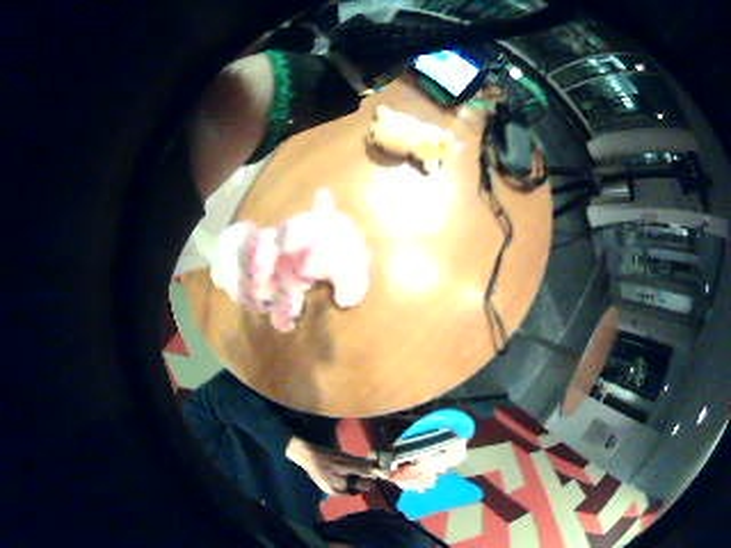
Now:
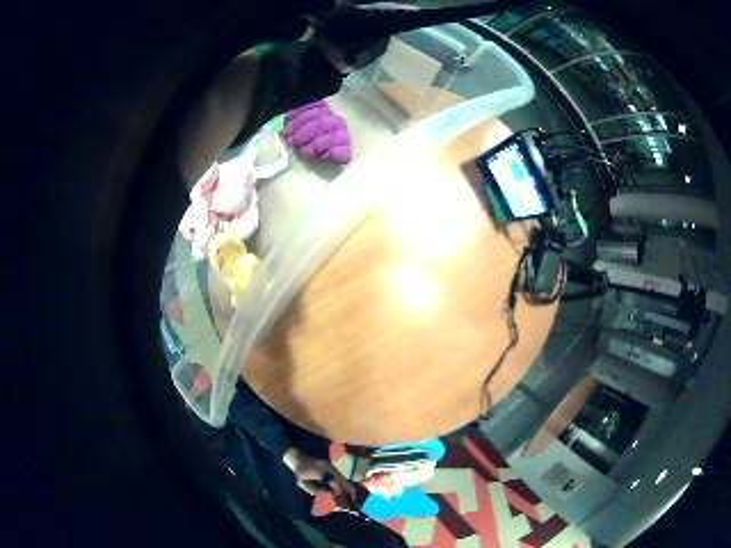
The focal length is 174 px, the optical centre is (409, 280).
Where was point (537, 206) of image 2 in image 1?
[469, 72]
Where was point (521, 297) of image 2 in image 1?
[498, 178]
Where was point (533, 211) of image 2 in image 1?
[467, 79]
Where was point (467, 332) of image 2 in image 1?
[441, 216]
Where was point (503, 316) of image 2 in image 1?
[483, 198]
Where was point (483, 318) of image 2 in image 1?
[457, 199]
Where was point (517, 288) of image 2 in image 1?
[488, 164]
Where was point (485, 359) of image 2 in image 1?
[480, 258]
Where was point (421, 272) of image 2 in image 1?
[362, 151]
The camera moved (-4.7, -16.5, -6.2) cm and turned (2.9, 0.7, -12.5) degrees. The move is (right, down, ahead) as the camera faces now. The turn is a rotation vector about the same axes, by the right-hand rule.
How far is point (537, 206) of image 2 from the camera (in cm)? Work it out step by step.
In image 1: (469, 72)
Lens distortion: too large to triangulate
Depth by eye ~ 20.8 cm
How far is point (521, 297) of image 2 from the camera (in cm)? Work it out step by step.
In image 1: (498, 178)
Lens distortion: too large to triangulate
Depth by eye ~ 33.1 cm
